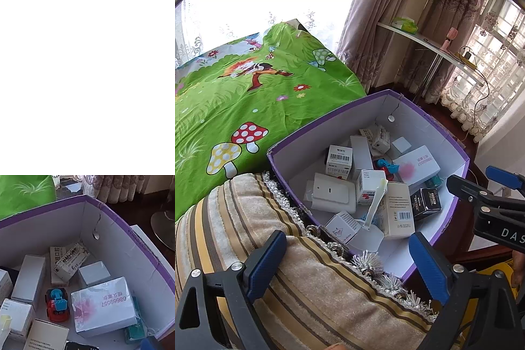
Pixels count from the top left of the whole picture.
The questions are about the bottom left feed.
the pink-printed white box near (101, 306) physical width = 9 cm
the pink-printed white box near (101, 306) camera depth = 28 cm
the purple-edged cardboard box near (163, 275) z-depth = 24 cm
